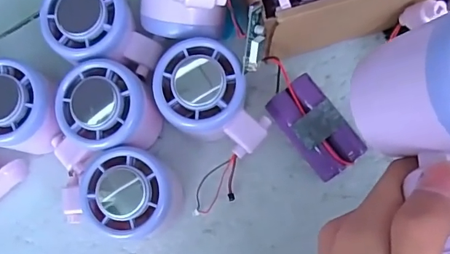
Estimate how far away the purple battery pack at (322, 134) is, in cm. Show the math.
Edges: (287, 83), (353, 163)
Actual size ~ 6.8 cm
Size in the image = sqrt((353 - 287)**2 + (163 - 83)**2) = 104 px
Focal length ~ 450 px
Depth = focal length * actual size / size in the image = 450 * 6.8 / 104 = 29.4 cm
